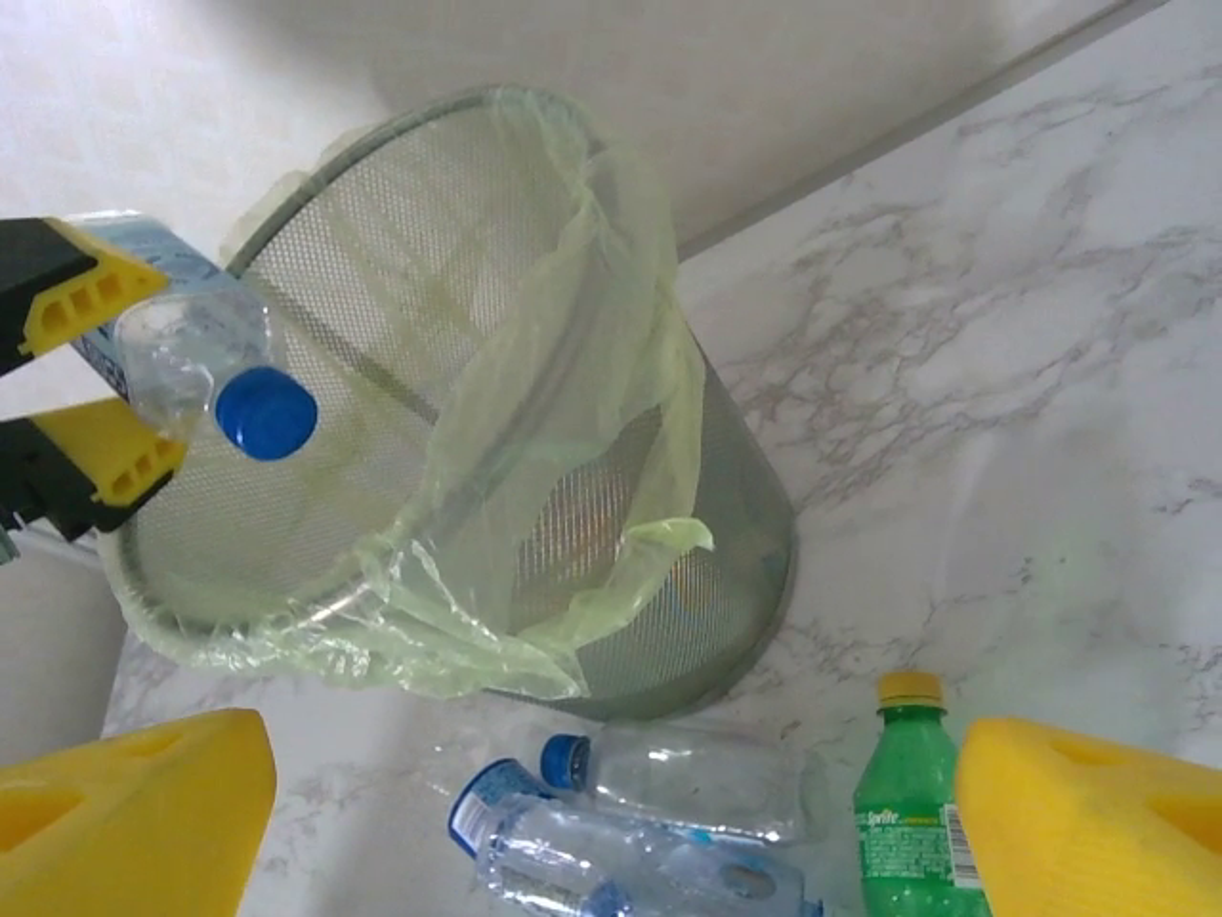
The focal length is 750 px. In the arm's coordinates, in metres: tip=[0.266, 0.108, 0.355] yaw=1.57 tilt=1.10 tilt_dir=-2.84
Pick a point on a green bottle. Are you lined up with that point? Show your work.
Green bottle: at (915, 784)
Going straight down, the gripper lands at: (995, 908)
Offset right in the image ≈ -0.014 m
Offset up in the image ≈ 0.045 m
Image right, in the arm's axes = (cos(yaw), sin(yaw)) = (cos(1.57), sin(1.57)) = (0.001, 1.000)
Image up, in the arm's axes = (-sin(yaw), cos(yaw)) = (-1.000, 0.001)
Move = offset right · image right + offset up · image up = -0.014 · (0.001, 1.000) + 0.045 · (-1.000, 0.001) = (-0.045, -0.014) m
Goal = tip + move = (0.266, 0.108) + (-0.045, -0.014) = (0.221, 0.094) m
Distance to move = √((-0.045)² + (-0.014)²) = 0.047 m
Lined up (within 0.02 m)? 0.047 ≥ 0.02, so no
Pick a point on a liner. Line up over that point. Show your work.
Liner: at (611, 249)
Going straight down, the gripper lands at: (995, 908)
Offset right in the image ≈ -0.033 m
Offset up in the image ≈ 0.168 m
Image right, in the arm's axes = (cos(yaw), sin(yaw)) = (cos(1.57), sin(1.57)) = (0.001, 1.000)
Image up, in the arm's axes = (-sin(yaw), cos(yaw)) = (-1.000, 0.001)
Move = offset right · image right + offset up · image up = -0.033 · (0.001, 1.000) + 0.168 · (-1.000, 0.001) = (-0.168, -0.033) m
Goal = tip + move = (0.266, 0.108) + (-0.168, -0.033) = (0.098, 0.075) m
Distance to move = √((-0.168)² + (-0.033)²) = 0.171 m
Lined up already (within 0.02 m)? 0.171 ≥ 0.02, so no
